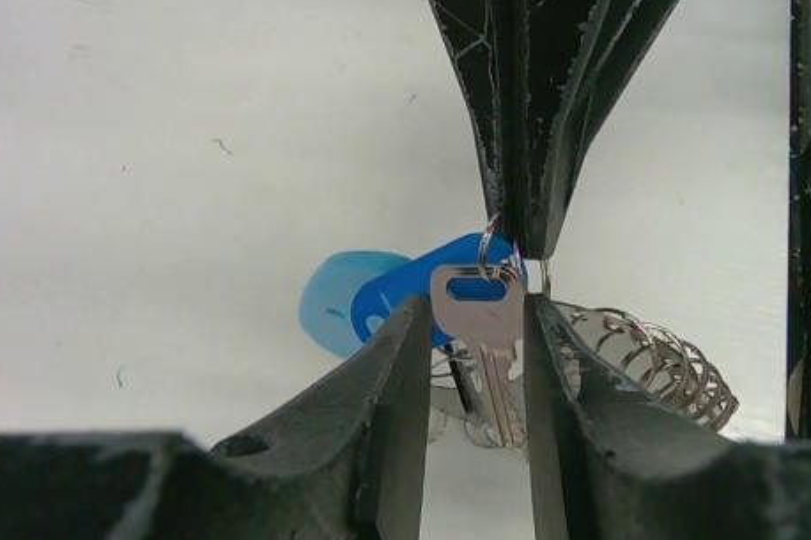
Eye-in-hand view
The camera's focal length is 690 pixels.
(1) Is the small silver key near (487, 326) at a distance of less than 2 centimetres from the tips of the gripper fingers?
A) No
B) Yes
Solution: B
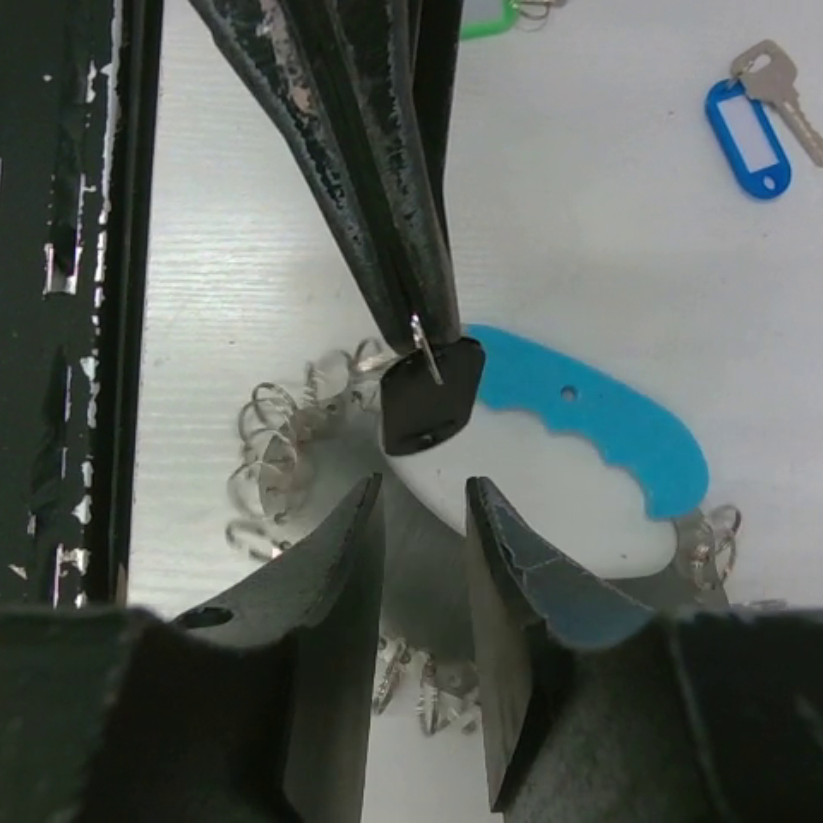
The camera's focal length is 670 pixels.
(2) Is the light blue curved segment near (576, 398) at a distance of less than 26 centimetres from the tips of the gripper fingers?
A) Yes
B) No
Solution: A
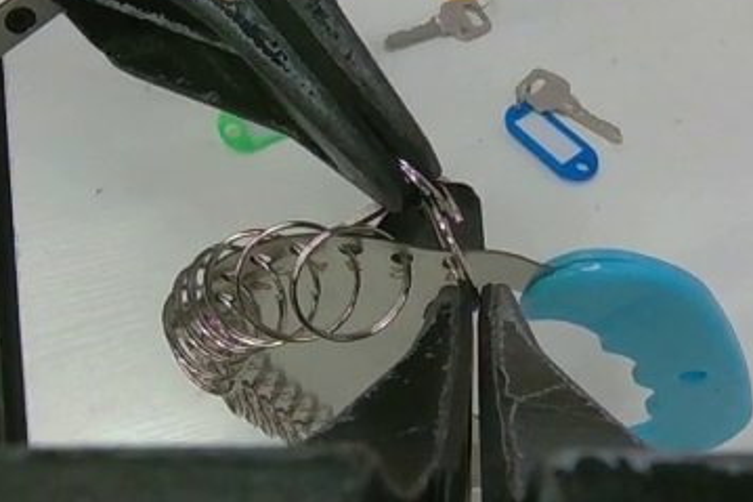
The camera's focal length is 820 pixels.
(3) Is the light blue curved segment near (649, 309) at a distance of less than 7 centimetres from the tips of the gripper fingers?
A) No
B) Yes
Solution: B
